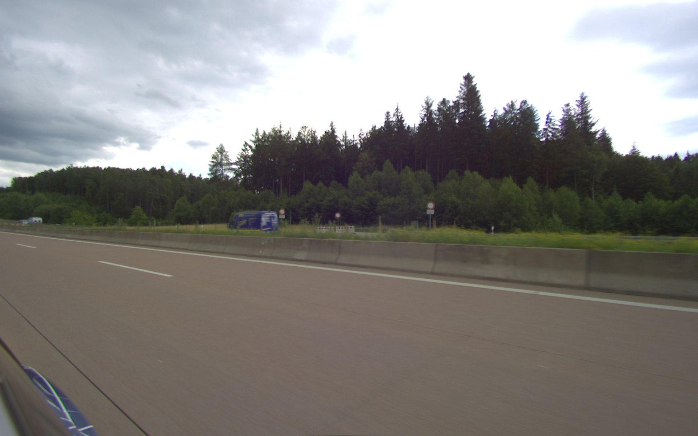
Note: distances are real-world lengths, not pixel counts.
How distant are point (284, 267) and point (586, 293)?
313 inches

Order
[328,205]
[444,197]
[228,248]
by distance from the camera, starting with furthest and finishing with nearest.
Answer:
[328,205] → [444,197] → [228,248]

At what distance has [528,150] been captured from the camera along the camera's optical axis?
6925 centimetres

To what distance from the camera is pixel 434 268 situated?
9.79m

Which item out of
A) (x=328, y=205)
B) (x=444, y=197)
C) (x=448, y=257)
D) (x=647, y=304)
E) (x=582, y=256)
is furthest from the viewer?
(x=328, y=205)

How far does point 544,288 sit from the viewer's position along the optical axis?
25.0ft

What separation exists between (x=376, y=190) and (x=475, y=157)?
68.9ft

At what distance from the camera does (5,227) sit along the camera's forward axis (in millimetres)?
56534

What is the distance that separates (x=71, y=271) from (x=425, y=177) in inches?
2498

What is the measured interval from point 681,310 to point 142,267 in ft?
44.7

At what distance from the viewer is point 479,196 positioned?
182ft

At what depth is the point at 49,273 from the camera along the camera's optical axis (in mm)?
10805

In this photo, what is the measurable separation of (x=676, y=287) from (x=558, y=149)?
79.1m

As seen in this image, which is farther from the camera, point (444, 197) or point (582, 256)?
point (444, 197)

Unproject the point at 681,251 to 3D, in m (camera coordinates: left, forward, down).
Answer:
(-6.42, 6.89, 0.64)

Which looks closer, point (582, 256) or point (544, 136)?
point (582, 256)

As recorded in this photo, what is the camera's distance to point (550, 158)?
7465cm

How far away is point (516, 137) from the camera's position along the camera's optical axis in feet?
236

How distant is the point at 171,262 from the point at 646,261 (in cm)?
1410

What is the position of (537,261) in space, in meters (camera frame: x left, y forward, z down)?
(-4.41, 8.25, 0.98)

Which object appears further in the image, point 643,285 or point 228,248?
point 228,248

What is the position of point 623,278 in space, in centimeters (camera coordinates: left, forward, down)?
(-554, 718, 118)

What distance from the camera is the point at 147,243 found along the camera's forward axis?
22422mm
